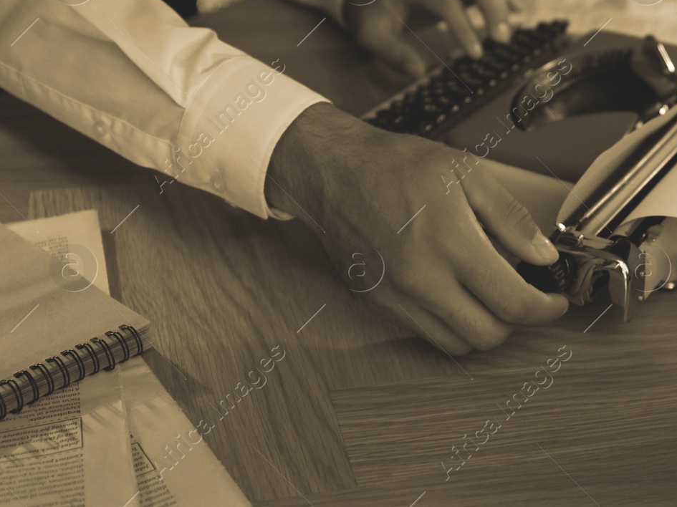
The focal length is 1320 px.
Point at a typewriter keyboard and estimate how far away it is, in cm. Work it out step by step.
Location: (467, 83)
Edges: (377, 127), (566, 29)
Size in pixels = sqrt((566 - 377)^2 + (127 - 29)^2) = 213 px
Real size: about 15.8 cm
Depth = focal length * real size / size in pixels = 1320 * 15.8 / 213 = 97.9 cm
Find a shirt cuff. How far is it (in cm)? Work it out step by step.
Location: (238, 132)
Edges: (211, 192), (274, 63)
Size in pixels = sqrt((274 - 211)^2 + (192 - 63)^2) = 144 px
Real size: about 9.6 cm
Depth = focal length * real size / size in pixels = 1320 * 9.6 / 144 = 88.0 cm
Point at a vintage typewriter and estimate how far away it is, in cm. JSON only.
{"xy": [570, 132], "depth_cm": 89.0}
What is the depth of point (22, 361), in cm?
73.5
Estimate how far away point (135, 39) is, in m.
0.909
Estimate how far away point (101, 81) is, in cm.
91.7
